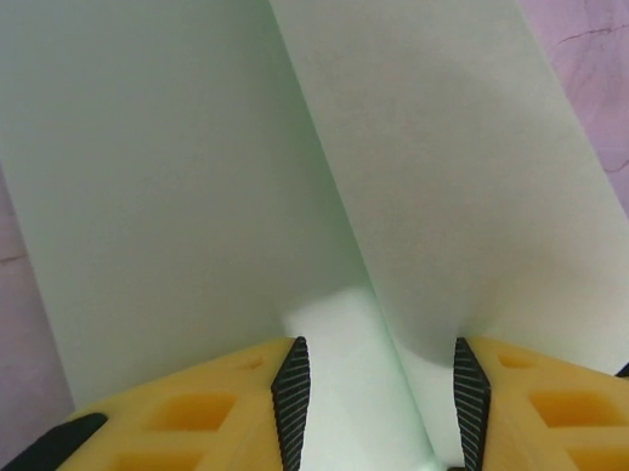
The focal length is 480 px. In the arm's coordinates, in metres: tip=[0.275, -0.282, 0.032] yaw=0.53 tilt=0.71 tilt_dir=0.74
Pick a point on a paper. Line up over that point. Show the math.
Paper: at (493, 231)
Where the gripper would land: (337, 327)
Error right in the image ≈ 0.027 m
Error up in the image ≈ 0.021 m
Image right, in the arm's axes = (cos(yaw), sin(yaw)) = (cos(0.53), sin(0.53)) = (0.863, 0.506)
Image up, in the arm's axes = (-sin(yaw), cos(yaw)) = (-0.506, 0.863)
Move = error right · image right + error up · image up = 0.027 · (0.863, 0.506) + 0.021 · (-0.506, 0.863) = (0.013, 0.032) m
Target = tip + move = (0.275, -0.282) + (0.013, 0.032) = (0.288, -0.250) m
Distance to move = √(0.013² + 0.032²) = 0.035 m
Lined up before the move (within 0.02 m)? 0.035 ≥ 0.02, so no
